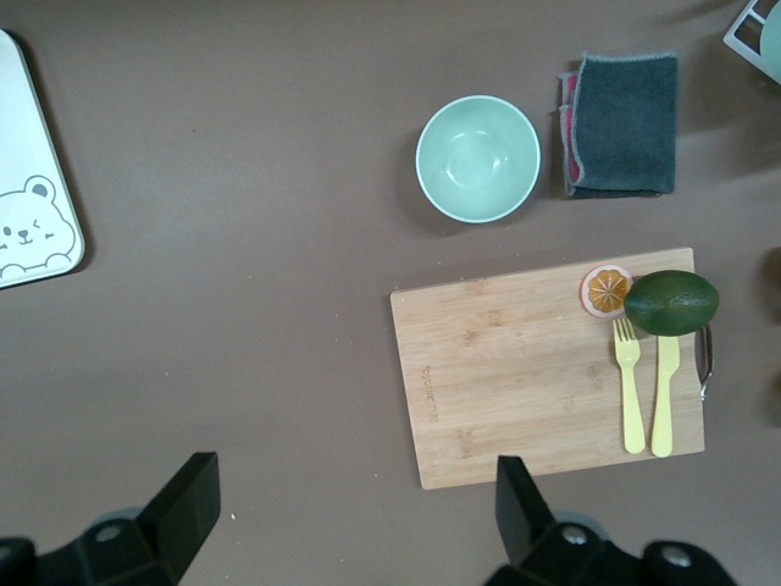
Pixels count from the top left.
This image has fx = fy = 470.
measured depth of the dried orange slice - 50.3 cm
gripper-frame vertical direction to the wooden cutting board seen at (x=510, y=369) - down
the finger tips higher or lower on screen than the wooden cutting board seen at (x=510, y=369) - lower
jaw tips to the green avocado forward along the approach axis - 29.2 cm
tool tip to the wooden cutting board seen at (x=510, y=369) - 38.9 cm
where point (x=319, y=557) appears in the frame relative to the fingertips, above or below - below
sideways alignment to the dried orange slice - 24.1 cm to the right
